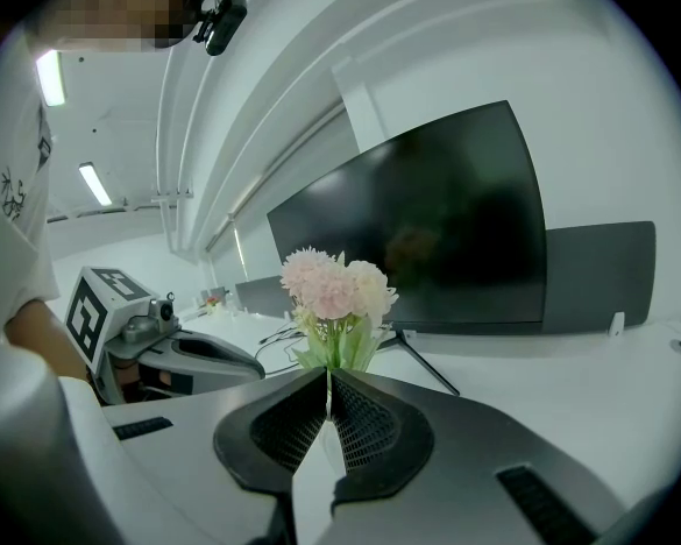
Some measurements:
* **the spot at (x=355, y=301) depth value (cm):** 14
* **true distance the spot at (x=332, y=354) to the spot at (x=384, y=162) (cm):** 31
* **the spot at (x=185, y=200) distance to camera (cm):** 134
* **d(the spot at (x=355, y=301), the spot at (x=194, y=366)) (cm):** 14
* **depth of the spot at (x=332, y=354) (cm):** 14
* **line length the spot at (x=408, y=221) to the spot at (x=331, y=340) (cm):** 24
